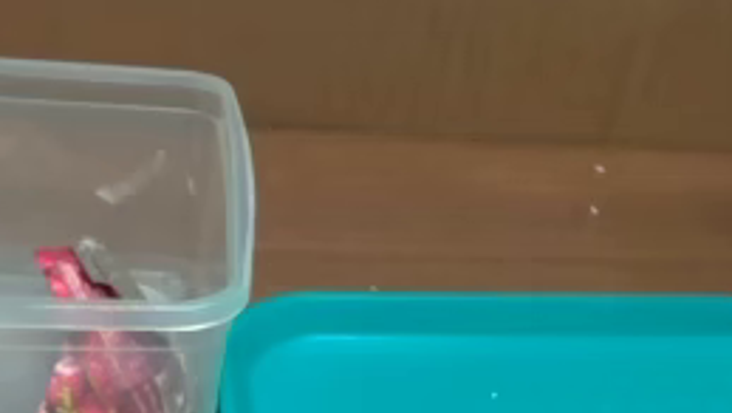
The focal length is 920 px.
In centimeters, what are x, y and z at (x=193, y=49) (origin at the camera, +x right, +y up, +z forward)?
(-11.2, 10.1, 59.4)

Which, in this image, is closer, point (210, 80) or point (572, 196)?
point (210, 80)

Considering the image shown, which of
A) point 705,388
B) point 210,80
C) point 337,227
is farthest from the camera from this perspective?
point 337,227

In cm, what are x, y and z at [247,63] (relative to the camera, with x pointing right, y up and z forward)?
(-7.9, 9.3, 60.3)

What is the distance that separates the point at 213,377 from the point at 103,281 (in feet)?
0.434

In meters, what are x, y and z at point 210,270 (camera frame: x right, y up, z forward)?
(-0.062, -0.025, 0.361)

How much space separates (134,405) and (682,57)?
51.1cm

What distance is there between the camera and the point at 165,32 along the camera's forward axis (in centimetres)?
58.6

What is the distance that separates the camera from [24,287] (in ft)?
1.324

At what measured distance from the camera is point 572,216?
566 millimetres

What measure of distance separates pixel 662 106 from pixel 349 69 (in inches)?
9.01

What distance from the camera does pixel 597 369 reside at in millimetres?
425

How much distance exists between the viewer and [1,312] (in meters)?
0.230

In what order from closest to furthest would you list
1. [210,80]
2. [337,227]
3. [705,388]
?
[210,80], [705,388], [337,227]

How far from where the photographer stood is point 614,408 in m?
0.398

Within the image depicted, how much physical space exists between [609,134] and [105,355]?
1.641ft

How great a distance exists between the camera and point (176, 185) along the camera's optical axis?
0.404 m

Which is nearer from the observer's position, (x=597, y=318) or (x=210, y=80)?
(x=210, y=80)

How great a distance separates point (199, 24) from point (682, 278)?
0.329 meters

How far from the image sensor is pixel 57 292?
363mm

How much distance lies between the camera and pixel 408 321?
0.427m

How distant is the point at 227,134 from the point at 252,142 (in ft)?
0.831

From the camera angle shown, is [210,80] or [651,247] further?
[651,247]
